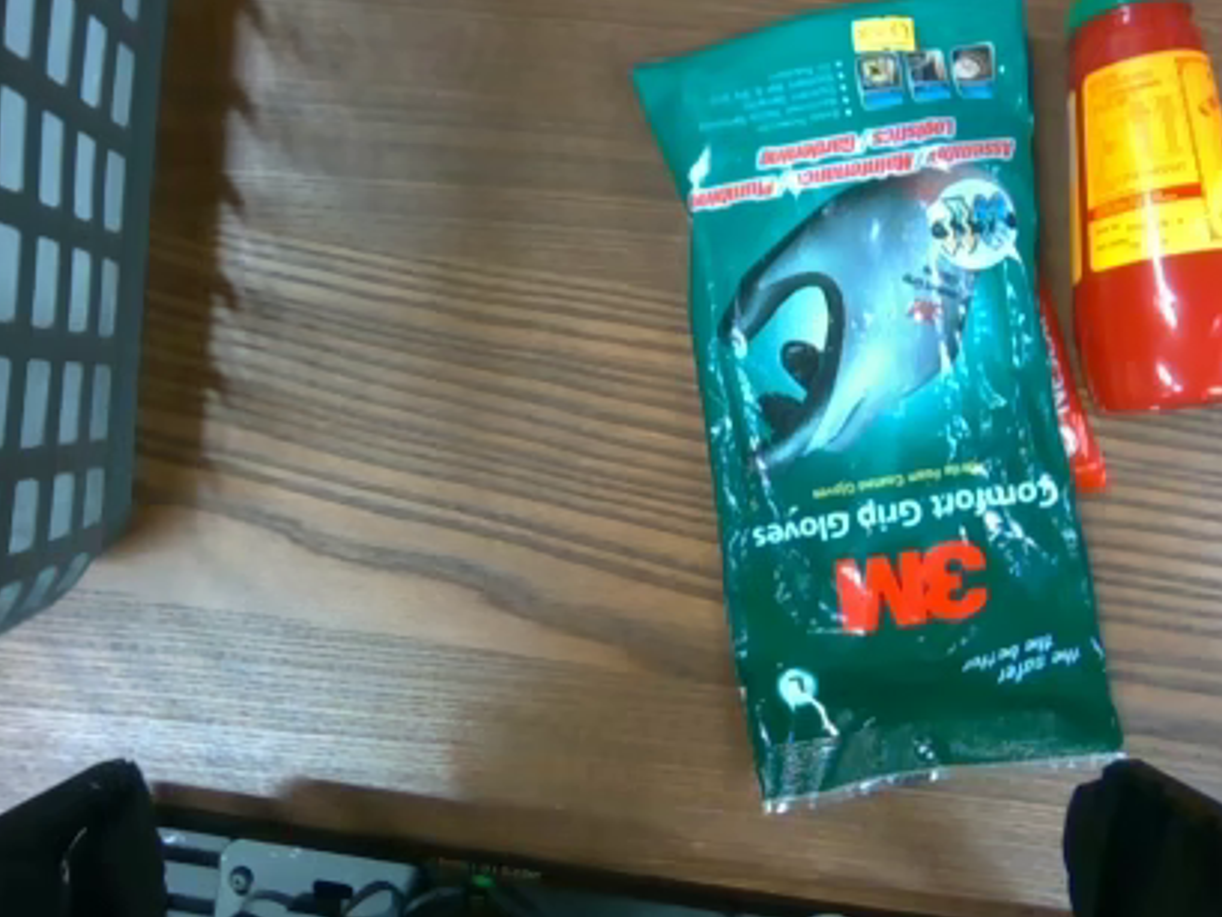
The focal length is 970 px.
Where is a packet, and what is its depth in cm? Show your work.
Position in the image: (844, 123)
Edges: (824, 12), (946, 767)
Size in the image = sqrt((946 - 824)^2 + (767 - 12)^2) = 765 px
True size: about 28.2 cm
Depth = focal length * true size / size in the image = 970 * 28.2 / 765 = 35.8 cm
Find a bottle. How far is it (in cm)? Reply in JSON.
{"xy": [1169, 273], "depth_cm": 32.1}
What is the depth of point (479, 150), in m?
0.377
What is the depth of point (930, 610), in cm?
36.9
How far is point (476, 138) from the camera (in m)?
0.377
